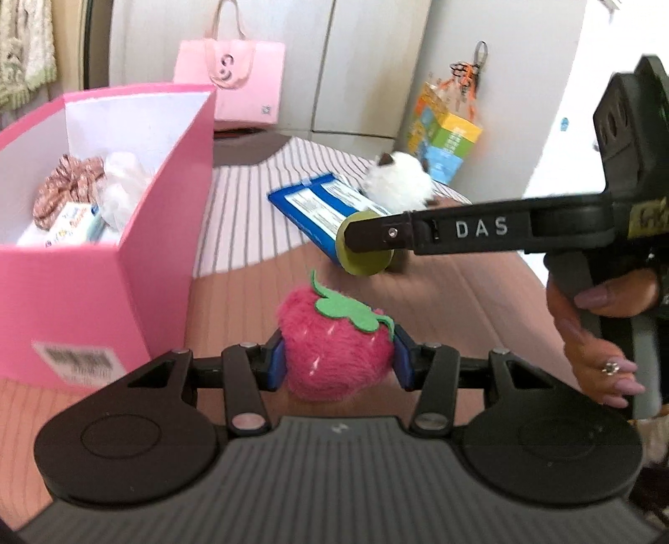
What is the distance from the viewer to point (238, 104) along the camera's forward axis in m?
0.660

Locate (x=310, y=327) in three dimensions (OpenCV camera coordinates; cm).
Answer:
(-1.1, 2.8, 12.6)

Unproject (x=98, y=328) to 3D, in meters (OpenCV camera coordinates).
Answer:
(-0.081, 0.023, 0.081)

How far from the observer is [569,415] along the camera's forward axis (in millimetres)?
51

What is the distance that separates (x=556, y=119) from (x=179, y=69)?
829 millimetres

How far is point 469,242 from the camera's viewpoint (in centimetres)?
11.0

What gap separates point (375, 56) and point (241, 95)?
415 millimetres

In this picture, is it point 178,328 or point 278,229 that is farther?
point 278,229

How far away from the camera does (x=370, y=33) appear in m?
0.724

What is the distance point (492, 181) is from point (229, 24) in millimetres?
752

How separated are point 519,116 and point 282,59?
0.562 m

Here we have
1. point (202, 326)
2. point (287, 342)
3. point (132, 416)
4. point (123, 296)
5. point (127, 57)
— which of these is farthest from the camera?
point (127, 57)

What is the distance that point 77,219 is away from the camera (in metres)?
0.169

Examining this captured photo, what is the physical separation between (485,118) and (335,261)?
1.914ft

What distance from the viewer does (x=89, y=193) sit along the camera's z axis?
19.4 cm

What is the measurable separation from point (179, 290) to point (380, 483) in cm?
14.0

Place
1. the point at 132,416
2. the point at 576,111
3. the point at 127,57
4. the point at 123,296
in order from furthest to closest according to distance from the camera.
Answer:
the point at 127,57, the point at 576,111, the point at 123,296, the point at 132,416

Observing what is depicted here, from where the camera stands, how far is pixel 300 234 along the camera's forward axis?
0.837 feet

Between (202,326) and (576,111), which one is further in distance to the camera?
(576,111)

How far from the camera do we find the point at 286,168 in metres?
0.360

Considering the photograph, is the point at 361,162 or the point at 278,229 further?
the point at 361,162

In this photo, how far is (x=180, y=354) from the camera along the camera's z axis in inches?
3.48

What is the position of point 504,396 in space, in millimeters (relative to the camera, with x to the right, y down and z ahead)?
(42, 34, 64)
